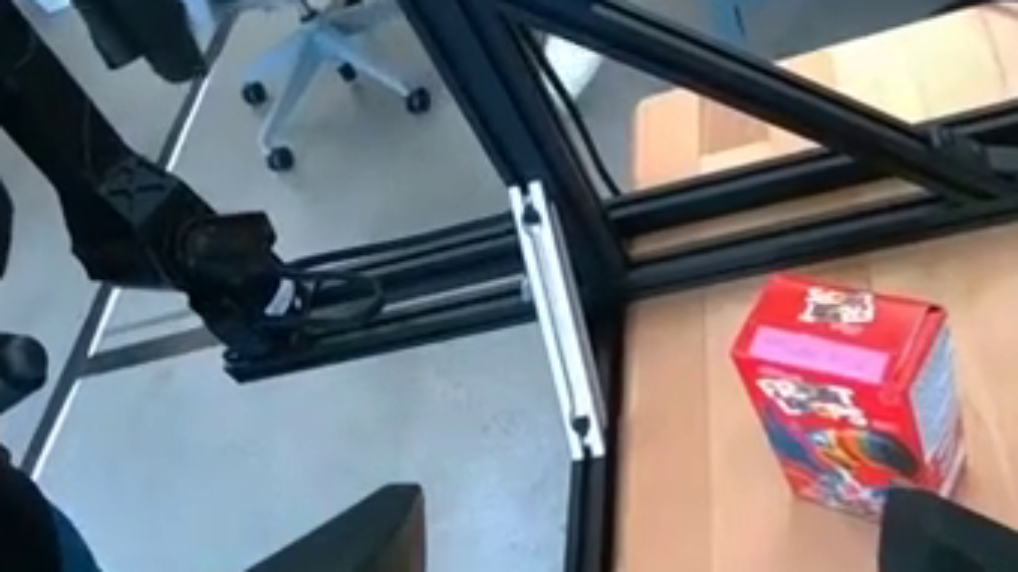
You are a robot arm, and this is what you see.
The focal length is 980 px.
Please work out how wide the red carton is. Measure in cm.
8.0
